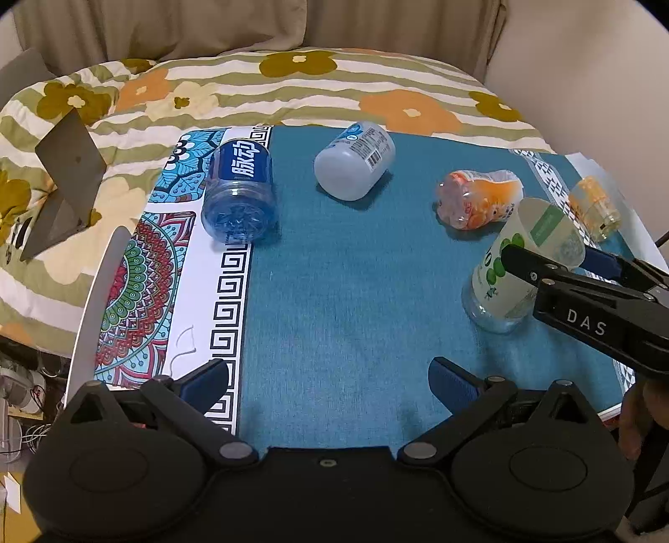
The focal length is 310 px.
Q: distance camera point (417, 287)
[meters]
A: 0.267m
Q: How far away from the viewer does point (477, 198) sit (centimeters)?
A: 25.7cm
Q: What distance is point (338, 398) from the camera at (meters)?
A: 0.217m
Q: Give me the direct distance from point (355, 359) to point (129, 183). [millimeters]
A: 650mm
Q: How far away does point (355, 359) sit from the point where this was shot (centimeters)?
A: 23.3cm
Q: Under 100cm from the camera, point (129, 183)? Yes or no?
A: yes
